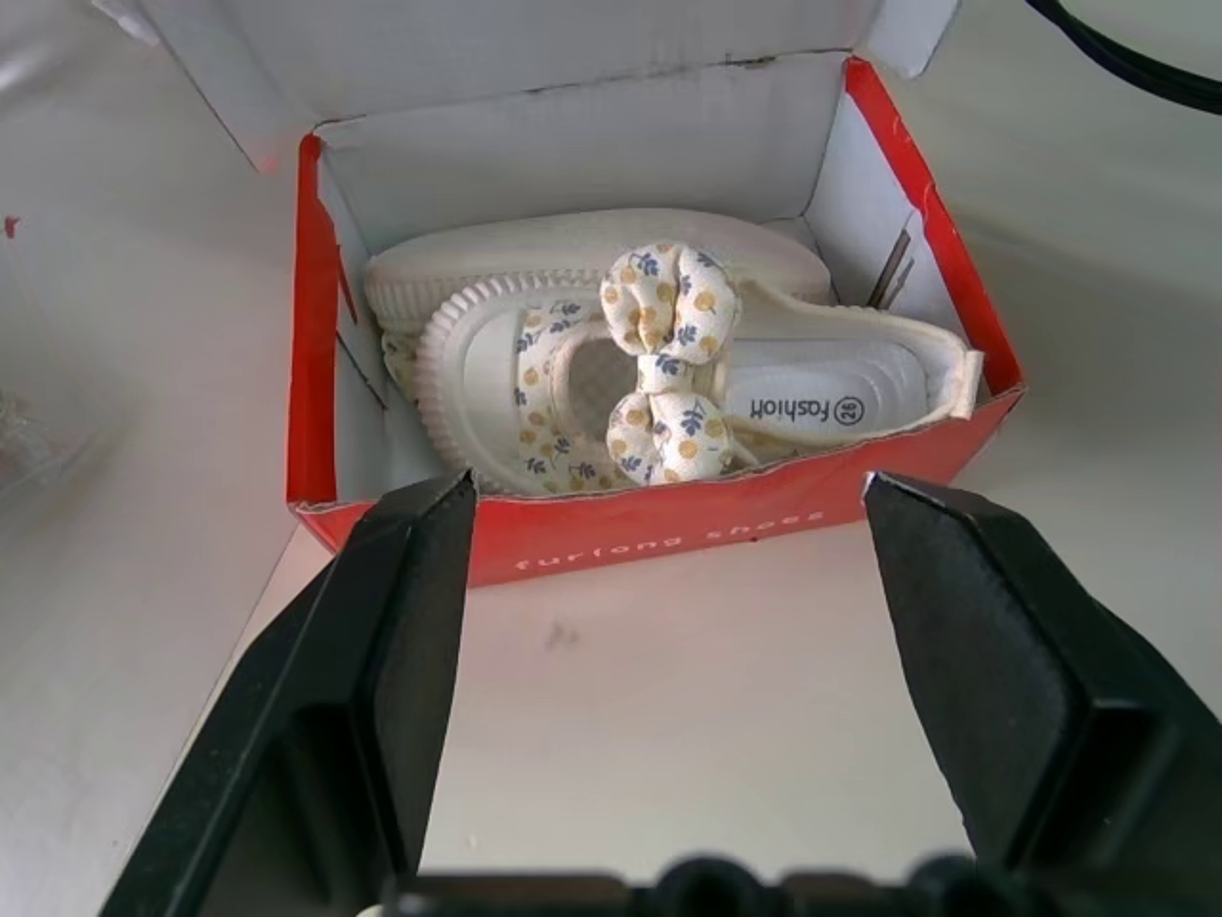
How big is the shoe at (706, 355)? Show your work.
Physical size ~ 14.4 cm
Edges: (422, 417), (892, 316)
Apparent size = sqrt((892 - 422)**2 + (417 - 316)**2) = 481 px
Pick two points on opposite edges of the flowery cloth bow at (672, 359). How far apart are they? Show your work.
Physical size ~ 6.1 cm
Edges: (667, 242), (679, 481)
Apparent size = sqrt((679 - 667)**2 + (481 - 242)**2) = 239 px
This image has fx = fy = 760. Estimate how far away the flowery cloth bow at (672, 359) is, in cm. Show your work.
Depth = focal length * physical size / apparent size = 760 * 6.1 / 239 = 19.4 cm
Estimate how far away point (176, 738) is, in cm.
23.5
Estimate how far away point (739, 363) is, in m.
0.213
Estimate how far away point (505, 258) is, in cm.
26.0
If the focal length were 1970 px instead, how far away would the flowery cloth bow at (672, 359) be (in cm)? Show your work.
Depth = focal length * physical size / apparent size = 1970 * 6.1 / 239 = 50.3 cm
